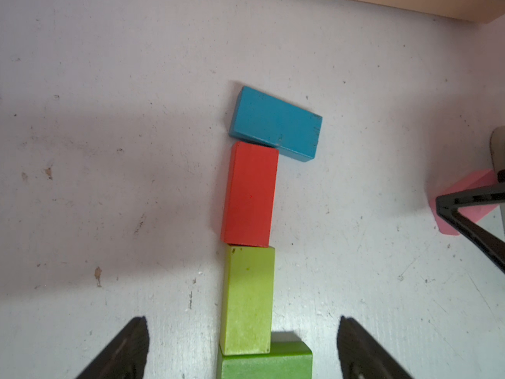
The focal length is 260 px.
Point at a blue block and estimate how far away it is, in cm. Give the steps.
Pixel: (276, 122)
Opposite edges: (234, 110), (318, 139)
Size in the image = √((318 - 234)² + (139 - 110)²) = 89 px
Actual size ≈ 5.9 cm
Depth = focal length · actual size / size in the image = 260 · 5.9 / 89 = 17.2 cm
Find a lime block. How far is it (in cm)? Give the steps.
Pixel: (247, 299)
Opposite edges: (222, 300), (273, 302)
Size in the image = √((273 - 222)² + (302 - 300)²) = 51 px
Actual size ≈ 3.1 cm
Depth = focal length · actual size / size in the image = 260 · 3.1 / 51 = 15.8 cm
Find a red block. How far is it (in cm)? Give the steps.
Pixel: (249, 195)
Opposite edges: (244, 245), (256, 145)
Size in the image = √((256 - 244)² + (245 - 145)²) = 101 px
Actual size ≈ 5.9 cm
Depth = focal length · actual size / size in the image = 260 · 5.9 / 101 = 15.2 cm
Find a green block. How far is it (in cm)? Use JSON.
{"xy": [263, 375], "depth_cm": 15.7}
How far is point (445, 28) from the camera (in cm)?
22.8
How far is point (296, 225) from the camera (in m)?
0.18
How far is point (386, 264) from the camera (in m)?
0.20
